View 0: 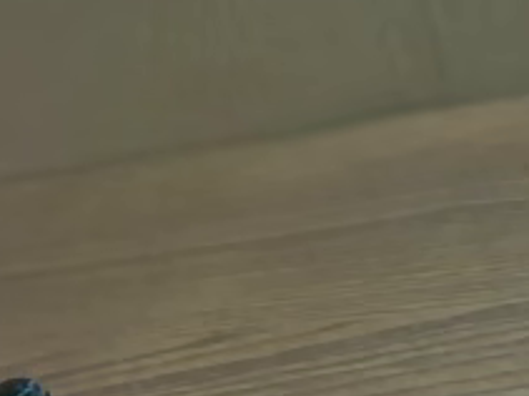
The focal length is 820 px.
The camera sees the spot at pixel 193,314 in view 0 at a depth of 19.6in.
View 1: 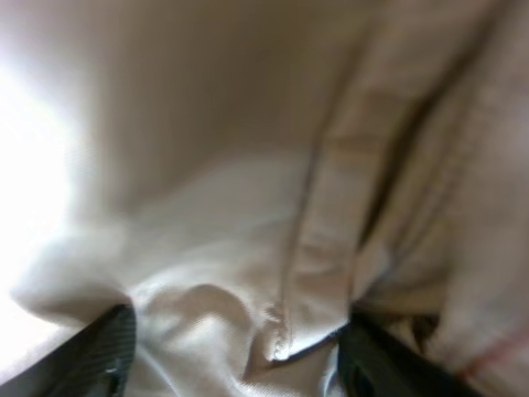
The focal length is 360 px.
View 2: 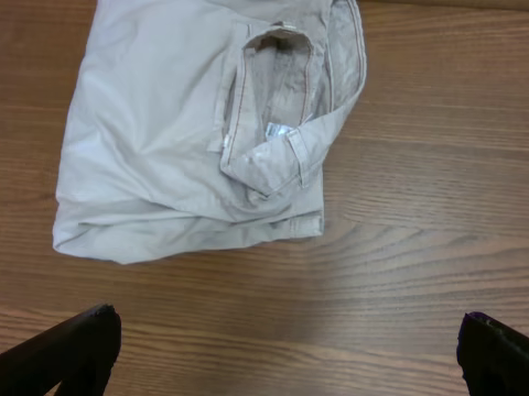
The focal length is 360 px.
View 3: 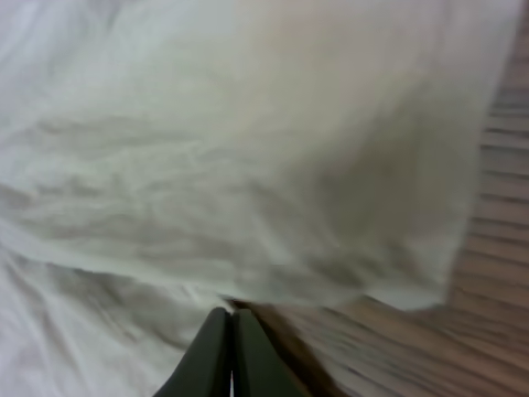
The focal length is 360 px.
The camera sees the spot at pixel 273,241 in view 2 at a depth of 14.4in.
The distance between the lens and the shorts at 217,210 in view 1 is 3.4in.
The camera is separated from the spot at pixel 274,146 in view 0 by 26.8in.
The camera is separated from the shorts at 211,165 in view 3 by 7.5in.
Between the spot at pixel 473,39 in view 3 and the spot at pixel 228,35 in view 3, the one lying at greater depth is the spot at pixel 228,35 in view 3.
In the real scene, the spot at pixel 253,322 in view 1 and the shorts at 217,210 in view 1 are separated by 1.3in, point to point.
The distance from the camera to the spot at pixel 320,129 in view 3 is 6.8in.
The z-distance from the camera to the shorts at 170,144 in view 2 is 14.2in.
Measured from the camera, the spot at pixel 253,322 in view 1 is 3.8in away.
